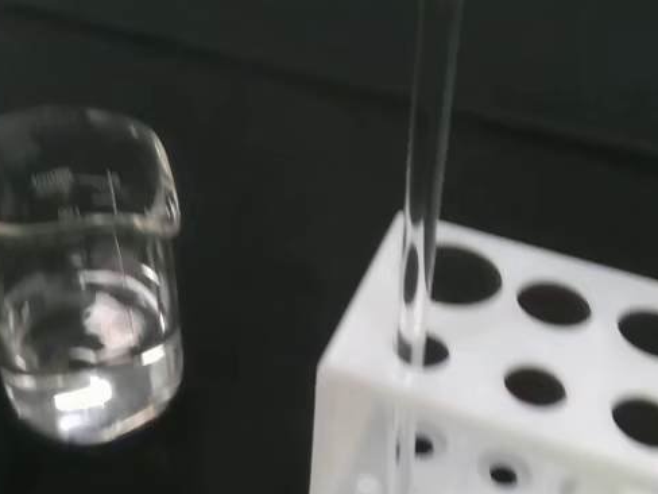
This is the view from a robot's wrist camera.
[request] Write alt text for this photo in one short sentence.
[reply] Clear glassware and a white plastic stand sit on a dark surface.
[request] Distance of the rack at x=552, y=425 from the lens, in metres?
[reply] roughly 0.204 m
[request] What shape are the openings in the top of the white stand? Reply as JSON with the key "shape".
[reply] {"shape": "round"}
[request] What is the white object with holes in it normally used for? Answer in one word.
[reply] Holding
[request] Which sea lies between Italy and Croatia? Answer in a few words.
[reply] The Adriatic Sea
